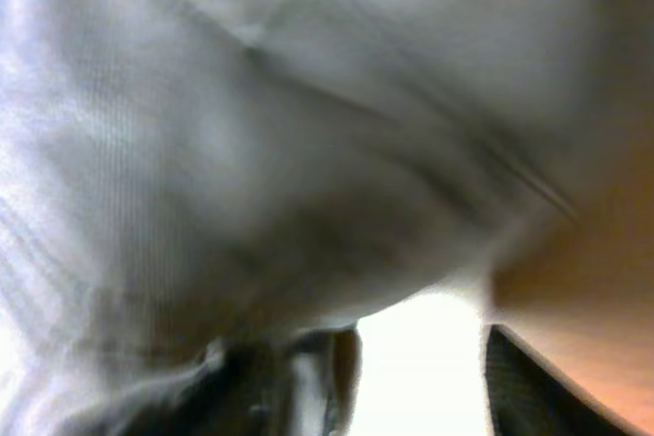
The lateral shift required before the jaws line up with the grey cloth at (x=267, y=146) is 1.1 inches left.
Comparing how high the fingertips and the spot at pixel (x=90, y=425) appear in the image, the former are higher.
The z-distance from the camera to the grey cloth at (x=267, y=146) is 4.3 inches.
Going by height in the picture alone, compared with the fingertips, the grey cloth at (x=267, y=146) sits higher.
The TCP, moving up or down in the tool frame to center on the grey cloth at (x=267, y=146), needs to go 1.6 inches up.
